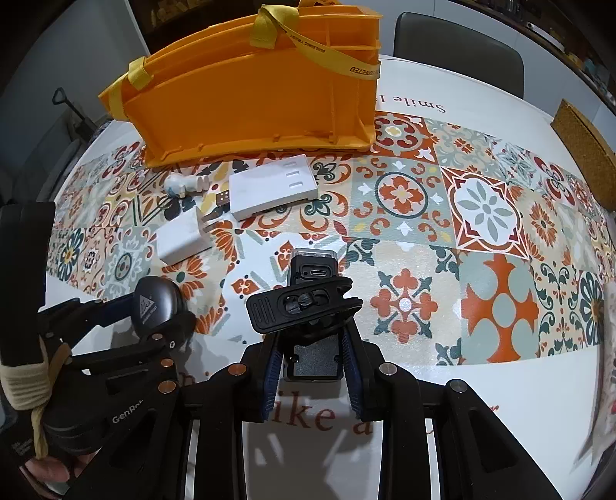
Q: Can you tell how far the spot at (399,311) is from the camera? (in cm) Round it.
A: 16 centimeters.
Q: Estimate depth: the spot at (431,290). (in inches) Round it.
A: 6 inches.
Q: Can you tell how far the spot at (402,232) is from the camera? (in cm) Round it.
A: 18 centimeters.
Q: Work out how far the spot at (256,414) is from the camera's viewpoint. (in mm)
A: 62 millimeters.
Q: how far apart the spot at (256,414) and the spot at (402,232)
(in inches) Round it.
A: 7 inches.
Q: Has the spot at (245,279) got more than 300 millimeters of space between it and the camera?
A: No.
